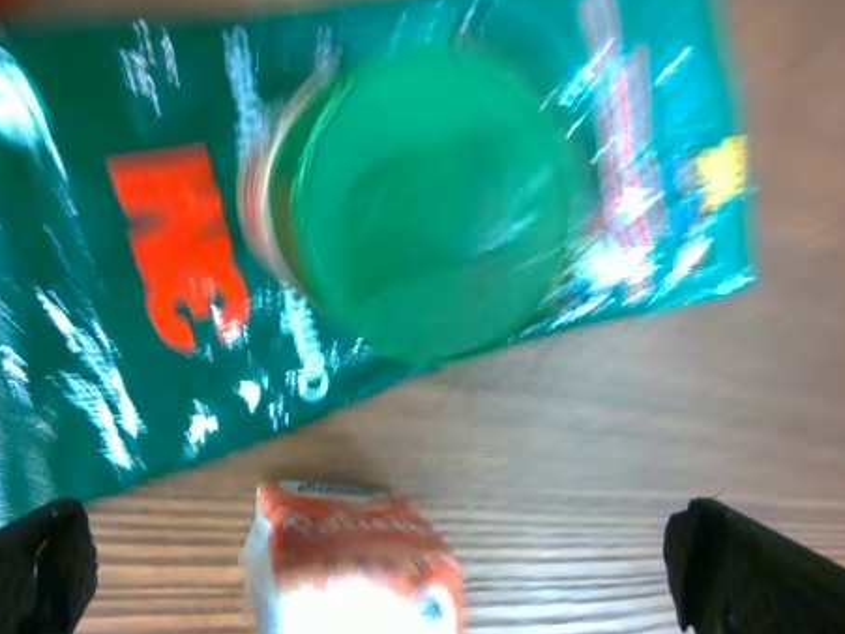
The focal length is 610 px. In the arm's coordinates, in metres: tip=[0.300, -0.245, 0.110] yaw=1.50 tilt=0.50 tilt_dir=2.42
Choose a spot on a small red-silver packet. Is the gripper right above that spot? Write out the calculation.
Small red-silver packet: at (353, 567)
Going straight down, the gripper lands at: (283, 398)
Offset right in the picture ≈ 0.008 m
Offset up in the picture ≈ -0.031 m
Picture right, in the arm's axes = (cos(yaw), sin(yaw)) = (cos(1.50), sin(1.50)) = (0.071, 0.997)
Picture up, in the arm's axes = (-sin(yaw), cos(yaw)) = (-0.997, 0.071)
Move = offset right * picture right + offset up * picture up = 0.008 * (0.071, 0.997) + (-0.031) * (-0.997, 0.071) = (0.031, 0.006) m
Target = tip + move = (0.300, -0.245) + (0.031, 0.006) = (0.331, -0.239) m
Length of the move = sqrt(0.031^2 + 0.006^2) = 0.032 m
Lined up (within 0.02 m)? 0.032 >= 0.02, so no
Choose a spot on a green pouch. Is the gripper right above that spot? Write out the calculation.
Green pouch: at (57, 143)
Going straight down, the gripper lands at: (283, 398)
Offset right in the picture ≈ -0.064 m
Offset up in the picture ≈ 0.076 m
Picture right, in the arm's axes = (cos(yaw), sin(yaw)) = (cos(1.50), sin(1.50)) = (0.071, 0.997)
Picture up, in the arm's axes = (-sin(yaw), cos(yaw)) = (-0.997, 0.071)
Move = offset right * picture right + offset up * picture up = -0.064 * (0.071, 0.997) + 0.076 * (-0.997, 0.071) = (-0.080, -0.058) m
Target = tip + move = (0.300, -0.245) + (-0.080, -0.058) = (0.220, -0.303) m
Length of the move = sqrt((-0.080)^2 + (-0.058)^2) = 0.099 m
Lined up (within 0.02 m)? 0.099 >= 0.02, so no
